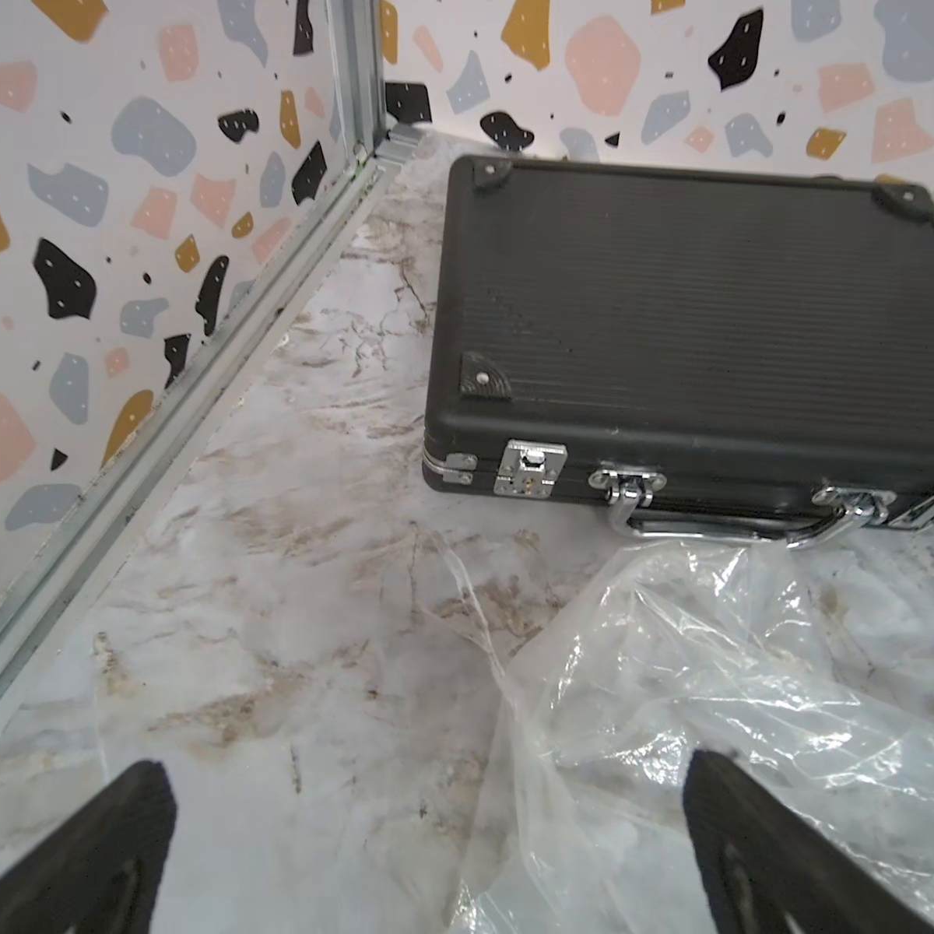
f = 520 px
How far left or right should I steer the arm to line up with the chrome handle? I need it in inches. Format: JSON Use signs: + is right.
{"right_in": 7.7}
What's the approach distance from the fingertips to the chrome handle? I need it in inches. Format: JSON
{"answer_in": 5.7}
